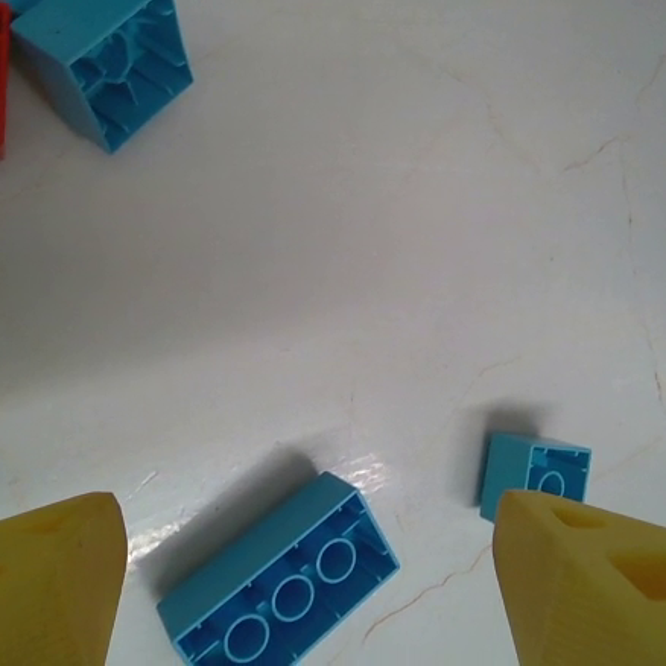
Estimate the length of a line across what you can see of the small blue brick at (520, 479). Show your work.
Actual size ≈ 3.8 cm
Endpoints: (480, 474), (586, 488)
Size in pixels = √((586 - 480)² + (488 - 474)²) = 107 px
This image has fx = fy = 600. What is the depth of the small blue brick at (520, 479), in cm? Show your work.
Distance from the camera = focal length × actual size / size in pixels = 600 × 3.8 / 107 = 21.3 cm
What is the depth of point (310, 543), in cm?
17.1
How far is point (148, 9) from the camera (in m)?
0.141
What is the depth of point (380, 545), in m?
0.177
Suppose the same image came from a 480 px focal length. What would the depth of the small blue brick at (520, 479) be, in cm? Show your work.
Distance from the camera = focal length × actual size / size in pixels = 480 × 3.8 / 107 = 17.0 cm
